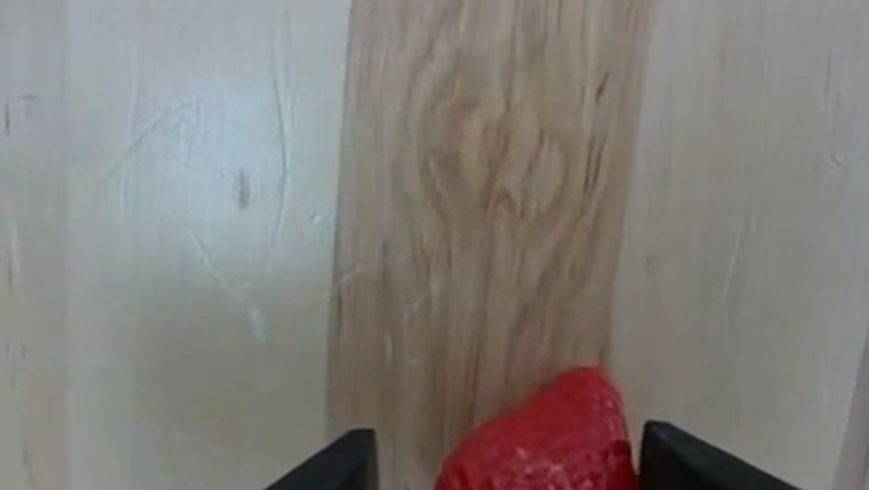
fingertip-to-red strawberry near (542, 478) distance ... 16 mm
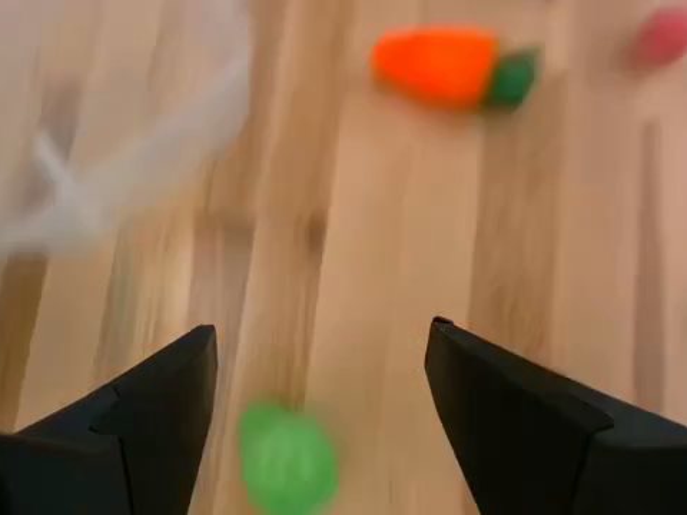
fingertip-to-green ball near (285, 457) distance ... 144 mm
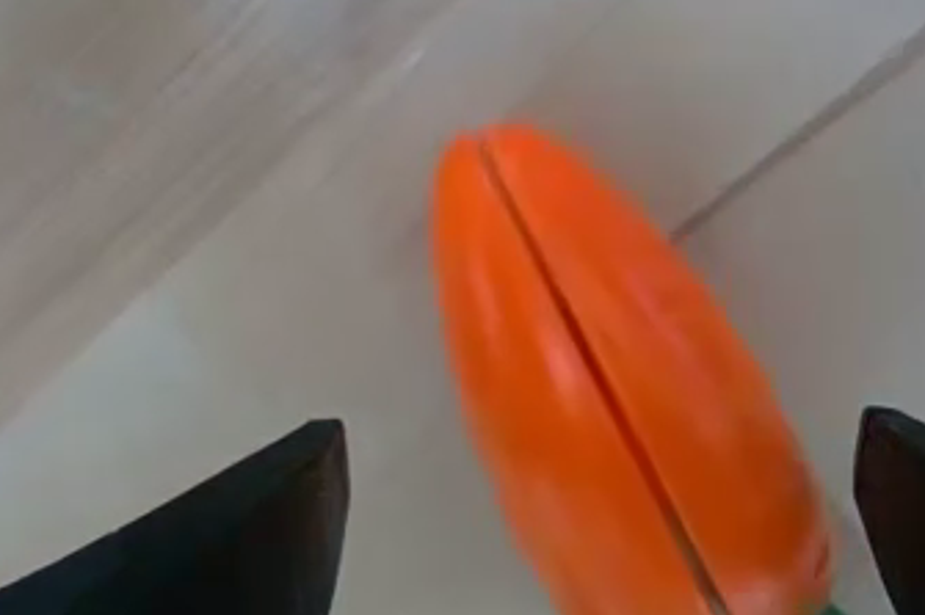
fingertip-to-orange carrot near (617, 428) distance ... 12 mm
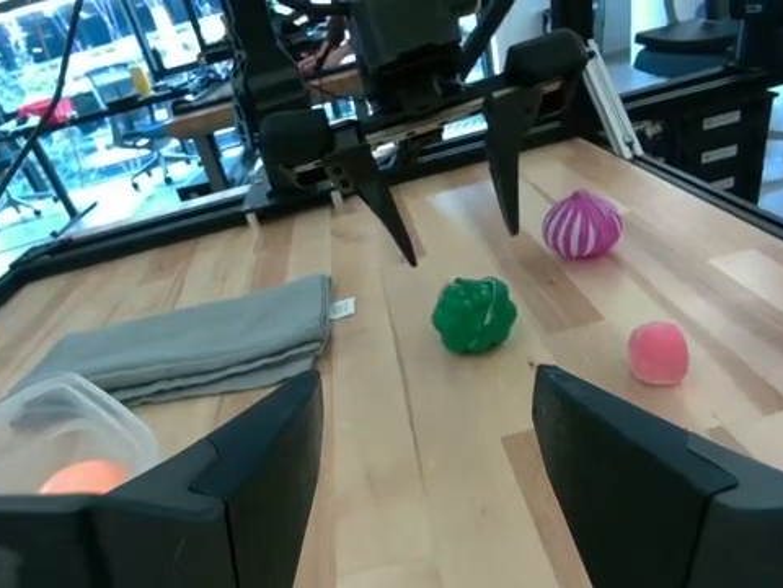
fingertip-to-pepper near (477, 314) distance ... 215 mm
